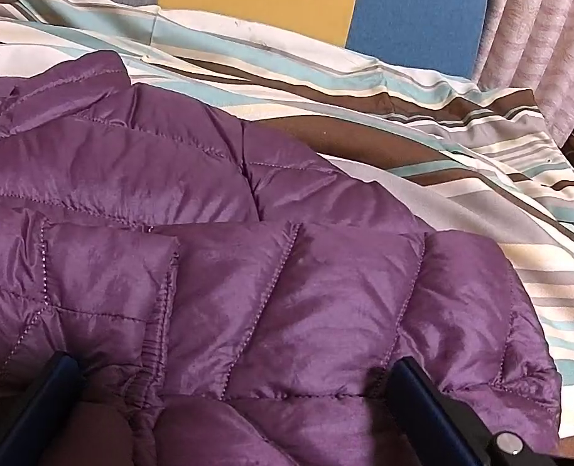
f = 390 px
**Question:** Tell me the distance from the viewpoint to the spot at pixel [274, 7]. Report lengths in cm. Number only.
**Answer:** 65.2

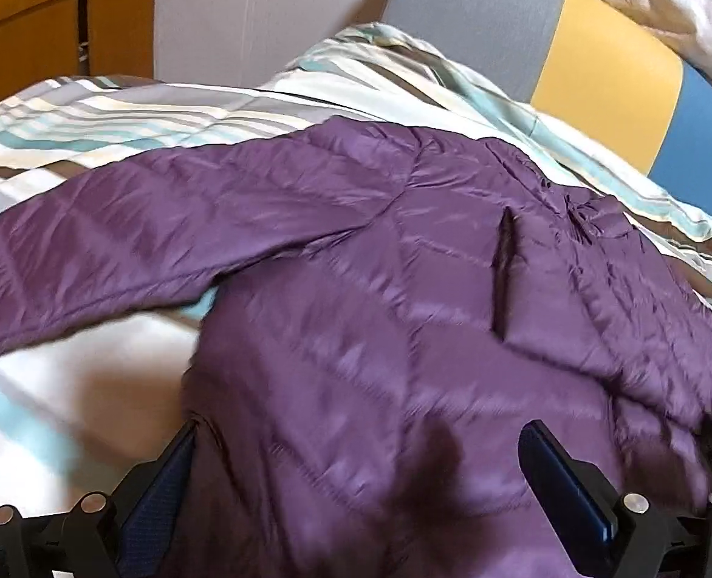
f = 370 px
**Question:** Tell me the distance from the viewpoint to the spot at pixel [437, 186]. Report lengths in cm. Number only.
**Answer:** 25.9

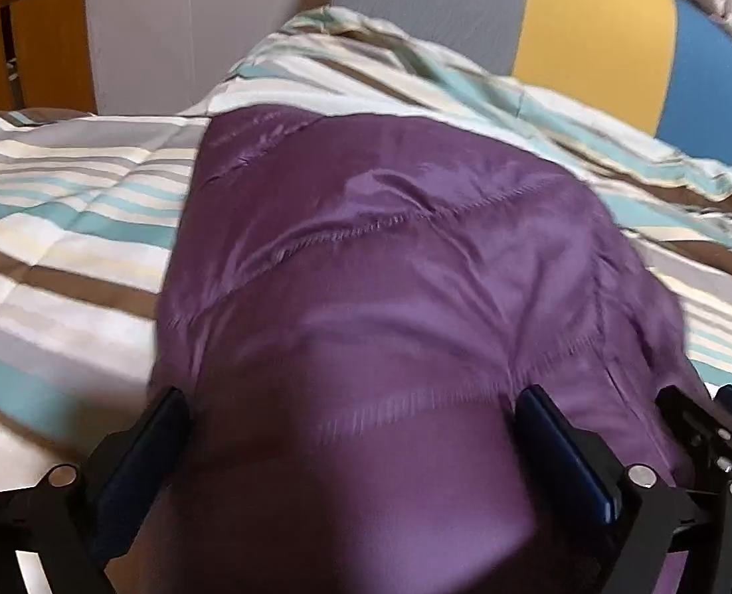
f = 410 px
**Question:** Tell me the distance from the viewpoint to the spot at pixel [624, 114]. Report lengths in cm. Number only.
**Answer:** 70.0

